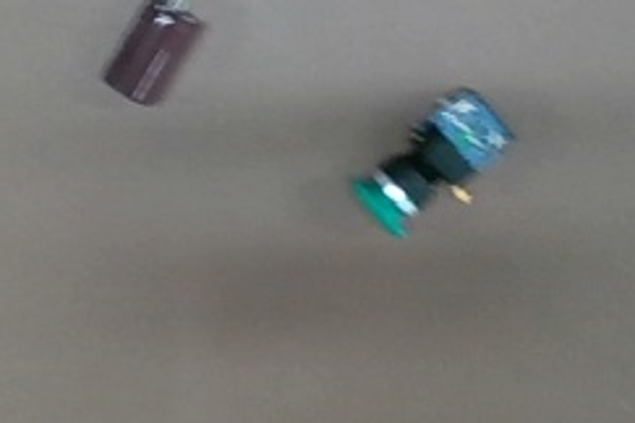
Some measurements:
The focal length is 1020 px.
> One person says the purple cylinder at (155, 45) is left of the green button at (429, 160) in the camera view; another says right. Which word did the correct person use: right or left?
Left.
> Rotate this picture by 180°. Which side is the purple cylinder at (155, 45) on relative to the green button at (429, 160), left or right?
Right.
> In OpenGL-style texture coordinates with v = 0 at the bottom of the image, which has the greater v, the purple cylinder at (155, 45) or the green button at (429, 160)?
The purple cylinder.
